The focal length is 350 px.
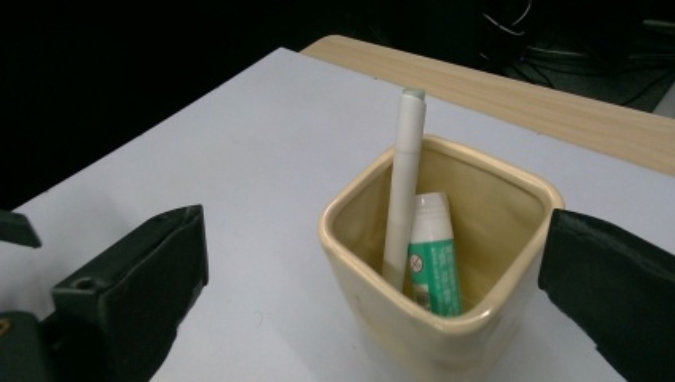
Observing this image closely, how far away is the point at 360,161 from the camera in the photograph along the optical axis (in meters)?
0.333

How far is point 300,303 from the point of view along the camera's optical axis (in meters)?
0.249

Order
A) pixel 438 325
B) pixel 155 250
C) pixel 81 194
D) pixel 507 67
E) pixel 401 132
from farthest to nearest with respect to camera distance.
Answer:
pixel 507 67
pixel 81 194
pixel 401 132
pixel 438 325
pixel 155 250

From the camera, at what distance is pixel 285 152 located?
37.1 centimetres

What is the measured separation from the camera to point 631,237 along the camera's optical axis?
0.230 ft

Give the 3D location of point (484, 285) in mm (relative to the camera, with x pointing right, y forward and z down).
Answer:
(89, 207, 57)

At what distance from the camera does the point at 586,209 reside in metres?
0.242

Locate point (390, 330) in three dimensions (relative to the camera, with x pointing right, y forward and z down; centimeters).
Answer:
(2.5, 15.9, 6.4)

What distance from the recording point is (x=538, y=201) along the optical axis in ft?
0.475

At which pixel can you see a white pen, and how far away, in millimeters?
(405, 183), 169 millimeters

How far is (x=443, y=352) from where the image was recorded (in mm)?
127

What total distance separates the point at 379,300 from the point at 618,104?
1.442m

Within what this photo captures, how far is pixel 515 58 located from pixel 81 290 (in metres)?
1.645

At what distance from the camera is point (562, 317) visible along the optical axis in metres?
0.204

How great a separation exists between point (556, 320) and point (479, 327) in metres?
0.127

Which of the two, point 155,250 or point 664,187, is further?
point 664,187

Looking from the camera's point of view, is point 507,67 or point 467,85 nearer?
point 467,85

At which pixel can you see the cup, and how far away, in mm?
[436,317], 117 mm

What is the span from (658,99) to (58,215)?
1600mm

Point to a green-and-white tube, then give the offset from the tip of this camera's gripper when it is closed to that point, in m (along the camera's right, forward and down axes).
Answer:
(433,266), offset (0.041, 0.067, 0.033)
